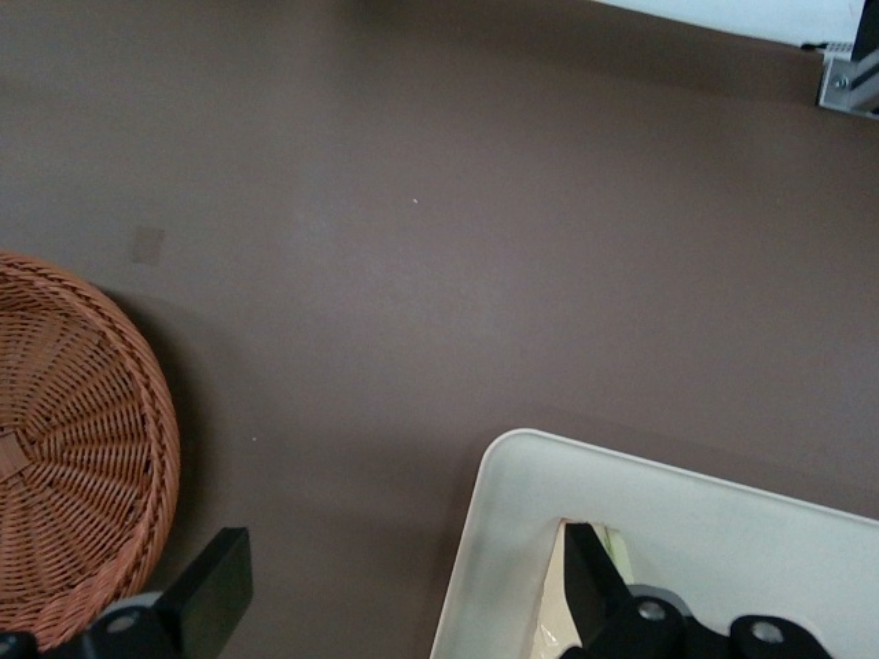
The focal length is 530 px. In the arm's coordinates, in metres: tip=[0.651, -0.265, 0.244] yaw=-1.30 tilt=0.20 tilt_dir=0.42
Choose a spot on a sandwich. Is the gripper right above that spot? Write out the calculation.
Sandwich: pixel (552, 602)
Where the gripper would land: (436, 417)
Offset right in the picture ≈ 0.086 m
Offset up in the picture ≈ -0.137 m
Picture right, in the arm's axes = (cos(yaw), sin(yaw)) = (cos(-1.30), sin(-1.30)) = (0.267, -0.964)
Picture up, in the arm's axes = (-sin(yaw), cos(yaw)) = (0.964, 0.267)
Move = offset right × picture right + offset up × picture up = 0.086 × (0.267, -0.964) + (-0.137) × (0.964, 0.267) = (-0.109, -0.119) m
Target = tip + move = (0.651, -0.265) + (-0.109, -0.119) = (0.542, -0.384) m
Distance to move = √((-0.109)² + (-0.119)²) = 0.161 m
Lined up (within 0.02 m)? 0.161 ≥ 0.02, so no
